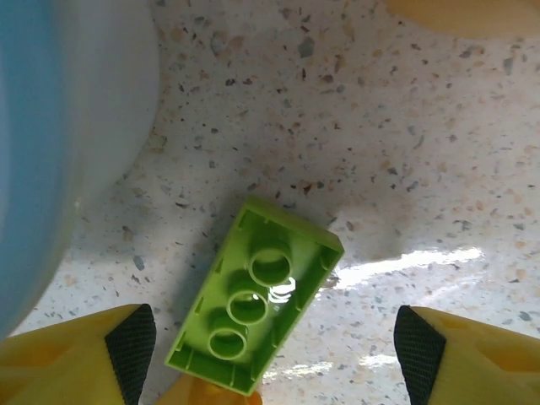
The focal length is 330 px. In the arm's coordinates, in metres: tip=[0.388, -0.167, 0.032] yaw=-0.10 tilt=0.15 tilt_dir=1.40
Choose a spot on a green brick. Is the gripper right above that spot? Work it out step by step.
Green brick: at (276, 257)
Going straight down, the gripper lands at: (274, 298)
Error right in the picture ≈ 0.000 m
Error up in the picture ≈ 0.015 m
Picture right, in the arm's axes = (cos(yaw), sin(yaw)) = (cos(-0.10), sin(-0.10)) = (0.995, -0.100)
Picture up, in the arm's axes = (-sin(yaw), cos(yaw)) = (0.100, 0.995)
Move = error right · picture right + error up · picture up = 0.000 · (0.995, -0.100) + 0.015 · (0.100, 0.995) = (0.002, 0.015) m
Goal = tip + move = (0.388, -0.167) + (0.002, 0.015) = (0.390, -0.152) m
Length of the move = √(0.002² + 0.015²) = 0.015 m
Lined up (within 0.02 m)? 0.015 < 0.02, so yes
